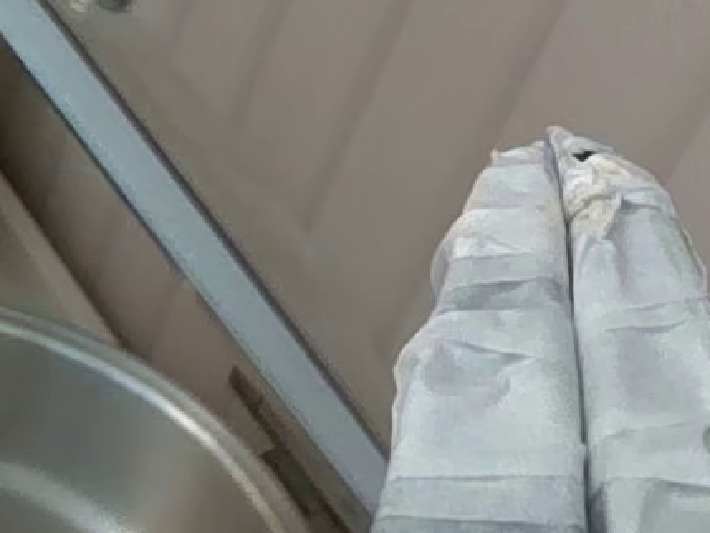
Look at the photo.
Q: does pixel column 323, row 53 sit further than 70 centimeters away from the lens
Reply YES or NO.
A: NO
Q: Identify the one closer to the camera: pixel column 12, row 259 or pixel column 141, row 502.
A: Pixel column 141, row 502
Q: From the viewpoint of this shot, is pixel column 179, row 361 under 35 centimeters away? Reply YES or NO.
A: NO
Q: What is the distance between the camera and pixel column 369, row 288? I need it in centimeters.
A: About 48.2 centimeters
